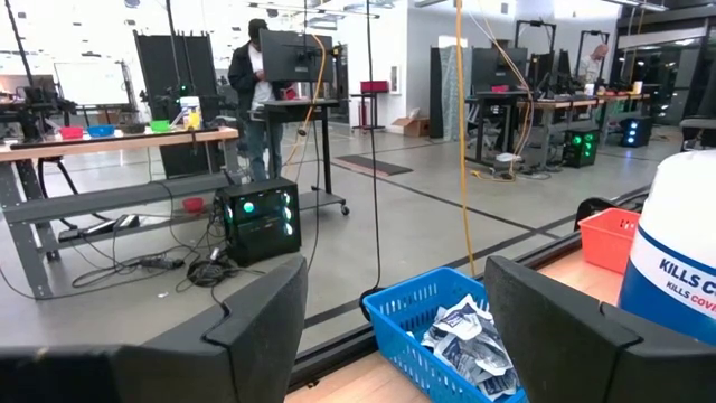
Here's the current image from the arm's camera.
- I want to know how far the spot at (x=342, y=266) is from the spot at (x=389, y=344).
1. 5.1 feet
2. 3.5 feet
- 1.
- From where the camera stands, is the spot at (x=558, y=95) or the spot at (x=471, y=341) closer?
1. the spot at (x=558, y=95)
2. the spot at (x=471, y=341)
- 2.
- Any idea how far the spot at (x=471, y=341) is from the spot at (x=545, y=163)?
1. 11.5 feet
2. 7.1 feet
- 1.
- From this vantage point, how far off is the spot at (x=389, y=344)?
1. 1.0 feet
2. 0.3 feet
3. 0.5 feet
- 1.
- Estimate the distance that separates the spot at (x=294, y=236) and the spot at (x=540, y=81).
1. 9.3 feet
2. 36.4 feet
3. 18.4 feet
4. 72.0 feet
- 1.
